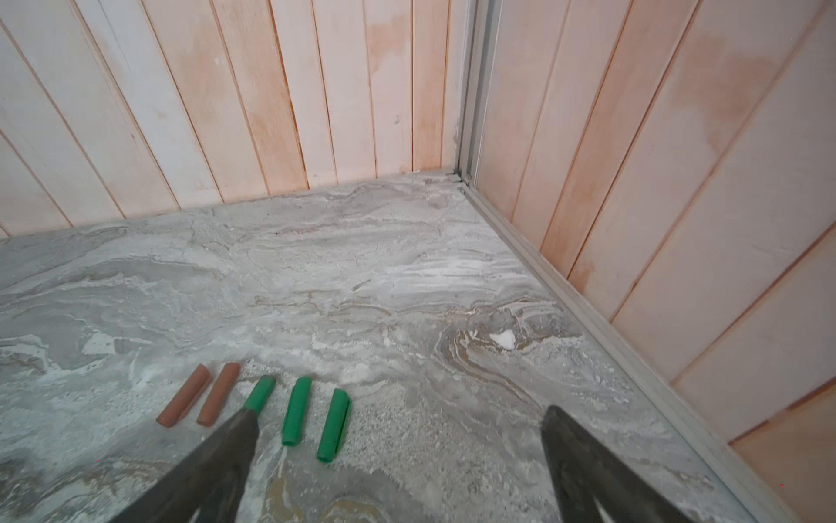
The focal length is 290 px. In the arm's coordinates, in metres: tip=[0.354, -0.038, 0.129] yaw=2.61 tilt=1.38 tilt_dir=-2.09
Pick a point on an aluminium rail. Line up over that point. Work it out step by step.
Aluminium rail: at (588, 308)
Going straight down, the gripper lands: below the picture
Offset right in the picture: about 0.184 m
Offset up in the picture: about 0.163 m
Picture right, in the arm's axes = (cos(yaw), sin(yaw)) = (cos(2.61), sin(2.61)) = (-0.862, 0.507)
Picture up, in the arm's axes = (-sin(yaw), cos(yaw)) = (-0.507, -0.862)
Move = offset right * picture right + offset up * picture up = 0.184 * (-0.862, 0.507) + 0.163 * (-0.507, -0.862) = (-0.241, -0.047) m
Goal = tip + move = (0.354, -0.038) + (-0.241, -0.047) = (0.113, -0.085) m
Length of the move = sqrt((-0.241)^2 + (-0.047)^2) = 0.246 m
Lined up already (within 0.02 m)? 0.246 >= 0.02, so no
